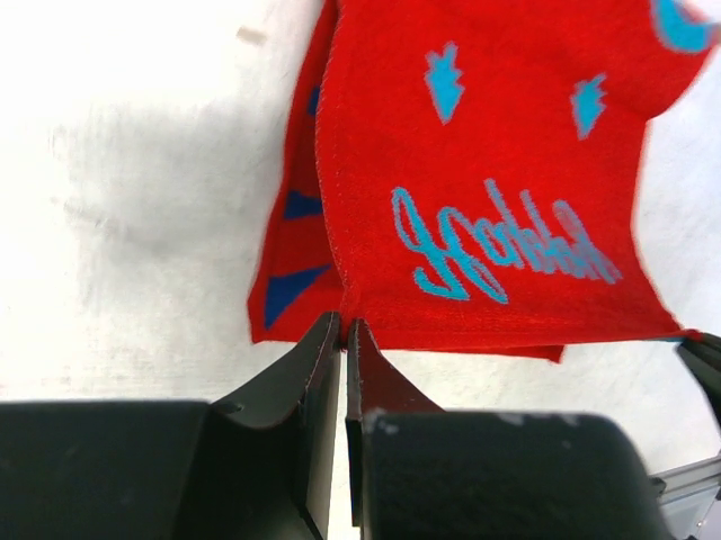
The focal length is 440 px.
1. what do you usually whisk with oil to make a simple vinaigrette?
vinegar
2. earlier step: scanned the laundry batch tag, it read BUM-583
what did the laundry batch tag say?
BUM-583
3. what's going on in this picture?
a gripper is pinching the edge of a folded red cloth with blue designs on a whitish surface, with another dark tip at the cloth's right corner.
4. Does the spot at pixel column 92, row 102 appear closer to the camera than the spot at pixel column 115, row 368 in this picture? Return a boolean.
true
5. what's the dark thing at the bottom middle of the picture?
the gripper's jaws
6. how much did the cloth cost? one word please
unknown
